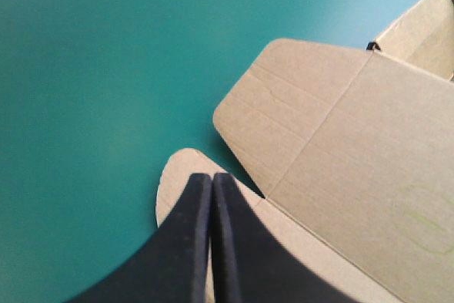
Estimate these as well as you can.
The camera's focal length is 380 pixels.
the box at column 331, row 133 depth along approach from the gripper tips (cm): 20
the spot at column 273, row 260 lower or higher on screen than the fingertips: lower
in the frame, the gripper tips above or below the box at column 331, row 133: below
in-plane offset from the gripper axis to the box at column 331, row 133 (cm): right 11, down 7
